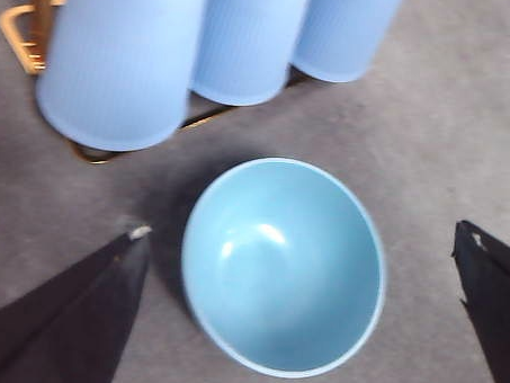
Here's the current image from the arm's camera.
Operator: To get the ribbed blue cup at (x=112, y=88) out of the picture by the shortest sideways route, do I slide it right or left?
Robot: Left.
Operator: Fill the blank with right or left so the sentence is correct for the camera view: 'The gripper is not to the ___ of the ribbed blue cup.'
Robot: Left.
